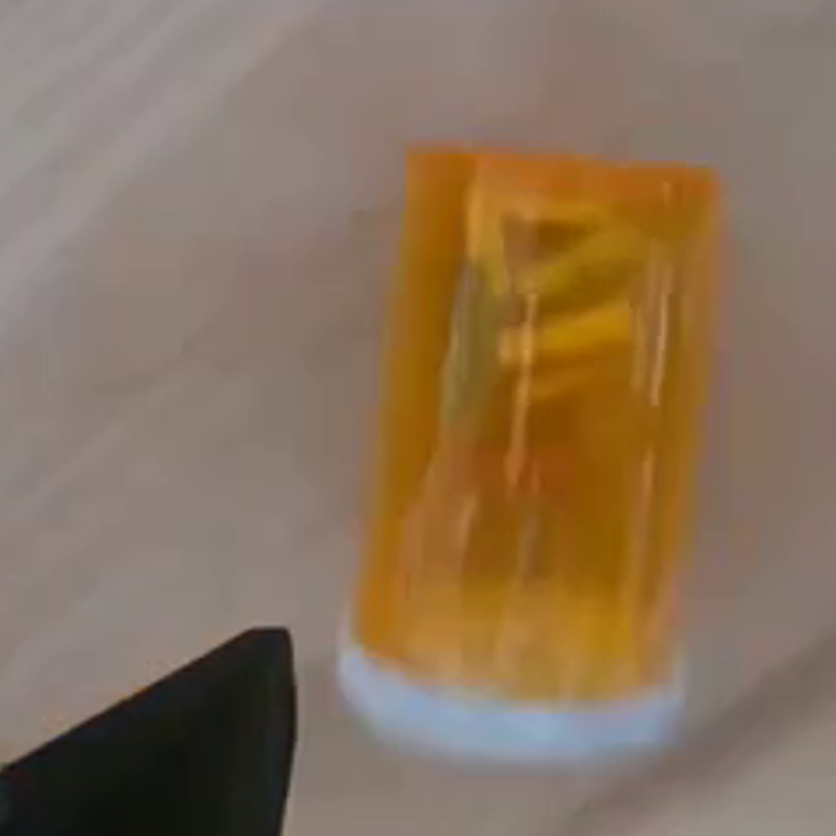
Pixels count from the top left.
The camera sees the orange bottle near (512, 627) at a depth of 13.3 cm.
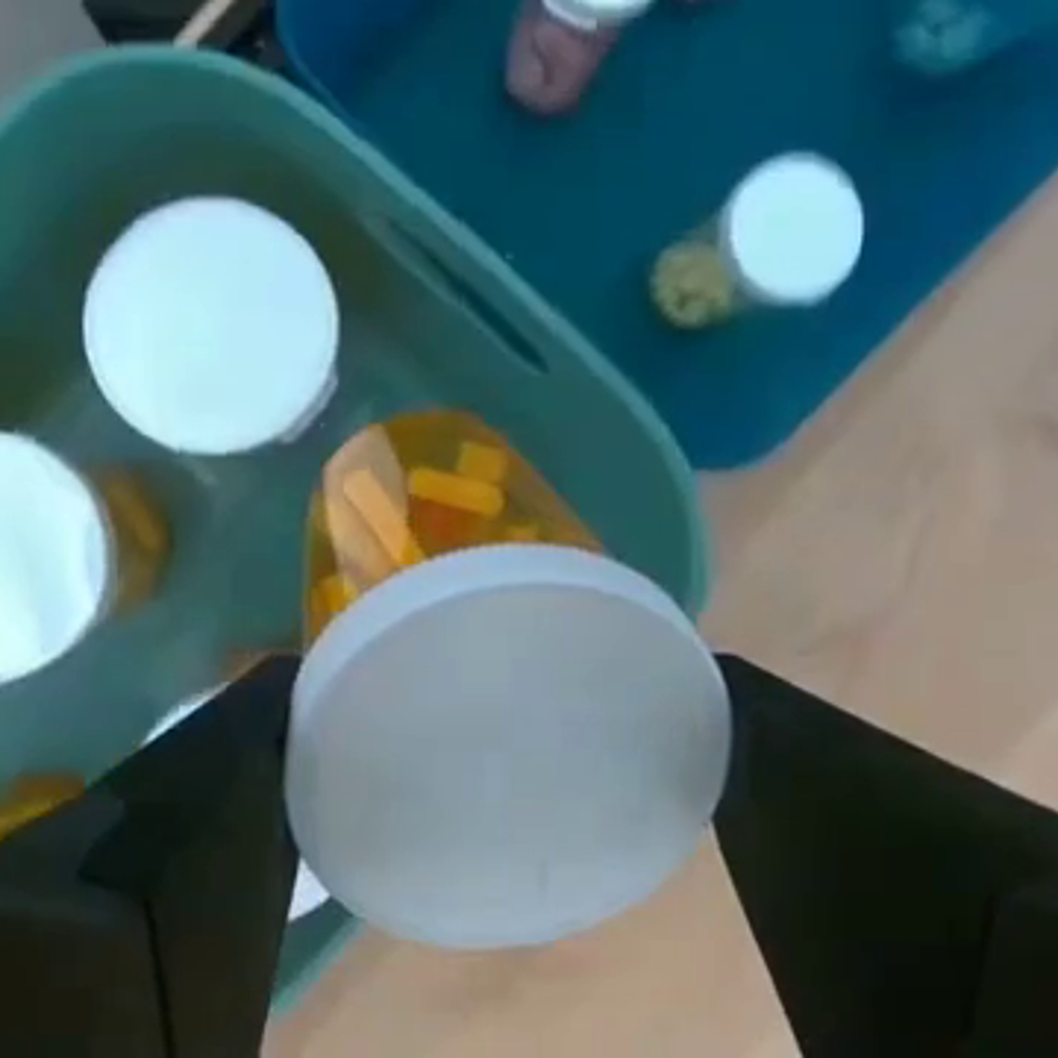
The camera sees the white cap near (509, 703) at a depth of 9.0 cm.
